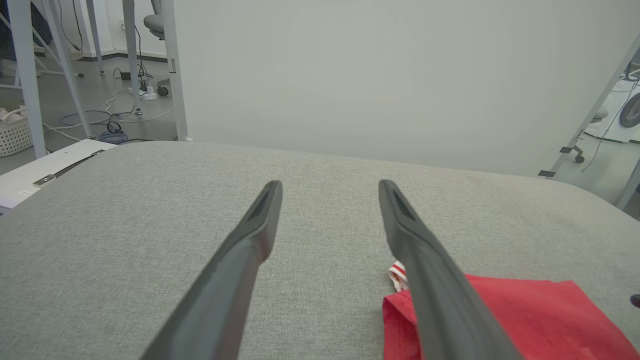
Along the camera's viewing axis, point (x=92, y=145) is 746 millimetres out.
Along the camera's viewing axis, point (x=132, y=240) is 243 millimetres out.
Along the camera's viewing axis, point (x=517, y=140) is 732 millimetres out.
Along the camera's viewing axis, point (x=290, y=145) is 731 millimetres out.
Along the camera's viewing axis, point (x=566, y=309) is 194 millimetres out.
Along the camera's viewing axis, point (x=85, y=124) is 1086 millimetres out.
